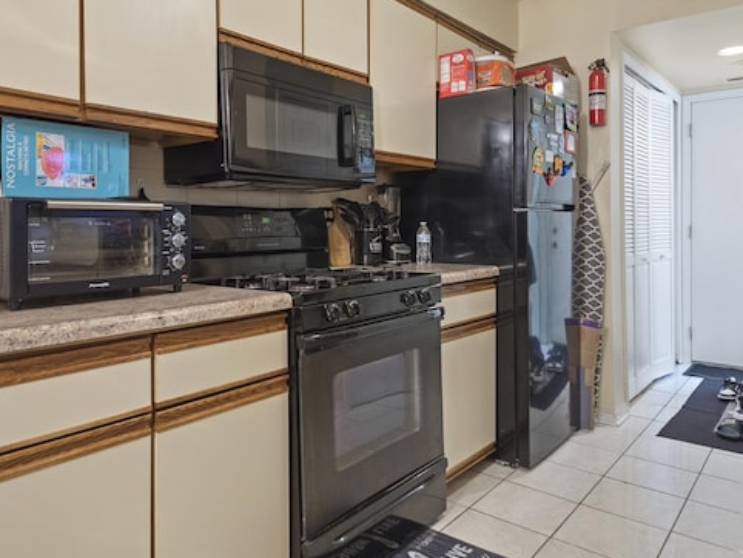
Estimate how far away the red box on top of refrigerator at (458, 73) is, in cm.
286.3
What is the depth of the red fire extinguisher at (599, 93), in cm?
317.2
